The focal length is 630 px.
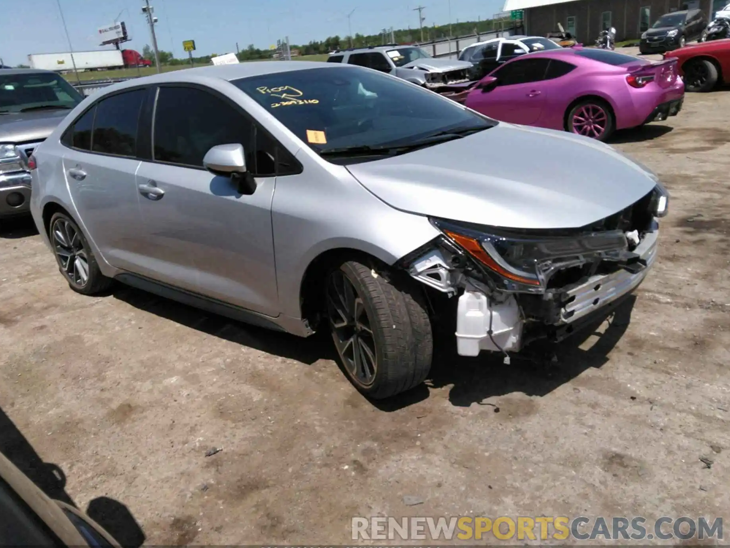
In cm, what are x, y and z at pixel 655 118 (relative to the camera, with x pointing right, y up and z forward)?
(421, 225, 913)

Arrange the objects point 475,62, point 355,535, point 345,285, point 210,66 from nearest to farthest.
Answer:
point 355,535, point 345,285, point 210,66, point 475,62

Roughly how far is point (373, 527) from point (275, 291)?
141 cm

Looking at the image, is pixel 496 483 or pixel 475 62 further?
pixel 475 62

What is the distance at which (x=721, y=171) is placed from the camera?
280 inches

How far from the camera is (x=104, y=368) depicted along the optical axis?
408 centimetres

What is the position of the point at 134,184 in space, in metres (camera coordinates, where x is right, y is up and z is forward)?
(-1.54, 0.59, 4.17)

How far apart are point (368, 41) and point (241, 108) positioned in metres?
62.3

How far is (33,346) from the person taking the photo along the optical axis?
4.51 meters

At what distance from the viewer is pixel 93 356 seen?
426cm

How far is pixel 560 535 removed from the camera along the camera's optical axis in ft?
7.97

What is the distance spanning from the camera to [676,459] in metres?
2.74

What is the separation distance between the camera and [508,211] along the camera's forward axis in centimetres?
279

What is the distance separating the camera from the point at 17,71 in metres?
8.46

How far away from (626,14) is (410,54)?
102 ft

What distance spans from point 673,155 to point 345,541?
24.9 feet

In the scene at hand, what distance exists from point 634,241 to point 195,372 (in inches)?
104

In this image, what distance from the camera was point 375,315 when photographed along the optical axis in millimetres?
2988

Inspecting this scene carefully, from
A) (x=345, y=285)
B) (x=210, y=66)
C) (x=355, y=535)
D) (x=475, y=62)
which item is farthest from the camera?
(x=475, y=62)

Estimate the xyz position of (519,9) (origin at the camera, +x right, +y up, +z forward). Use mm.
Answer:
(11464, 19572, 46530)

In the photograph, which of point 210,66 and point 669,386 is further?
point 210,66

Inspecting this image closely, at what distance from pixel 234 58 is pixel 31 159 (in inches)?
81.1

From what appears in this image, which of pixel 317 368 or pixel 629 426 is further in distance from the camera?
pixel 317 368
